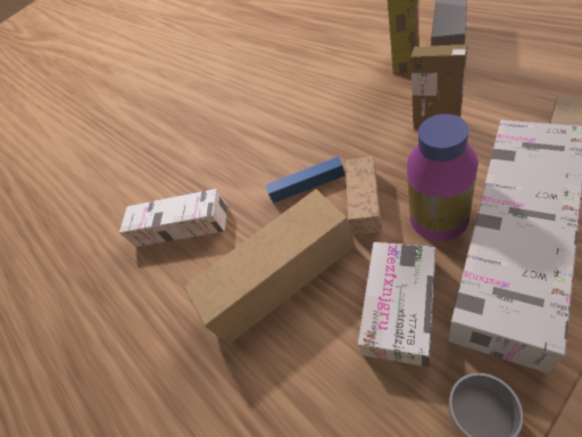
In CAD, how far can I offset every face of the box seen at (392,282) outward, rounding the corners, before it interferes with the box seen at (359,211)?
2.3cm.
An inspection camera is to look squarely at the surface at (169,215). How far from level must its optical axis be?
90°.
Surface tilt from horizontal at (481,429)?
0°.
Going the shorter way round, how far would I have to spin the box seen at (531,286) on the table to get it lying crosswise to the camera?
65°.
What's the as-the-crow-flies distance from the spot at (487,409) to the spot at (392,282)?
9.3cm.
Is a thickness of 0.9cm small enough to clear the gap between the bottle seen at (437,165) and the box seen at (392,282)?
Yep.
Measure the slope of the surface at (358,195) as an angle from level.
0°.
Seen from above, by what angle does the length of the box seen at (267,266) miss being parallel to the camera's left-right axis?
34°.
